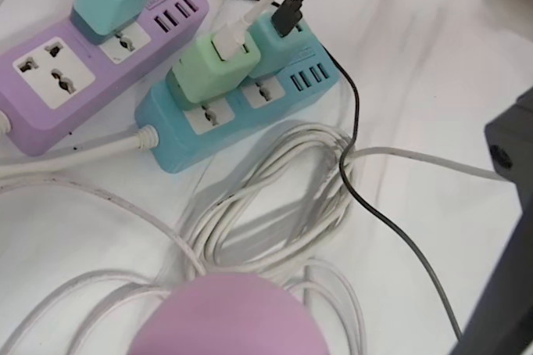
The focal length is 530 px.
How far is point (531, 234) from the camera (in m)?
0.122
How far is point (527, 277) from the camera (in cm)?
11.6
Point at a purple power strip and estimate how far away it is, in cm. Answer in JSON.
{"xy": [50, 80], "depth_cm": 29.2}
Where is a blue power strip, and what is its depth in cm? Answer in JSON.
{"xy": [201, 129], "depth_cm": 32.3}
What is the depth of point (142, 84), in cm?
35.4
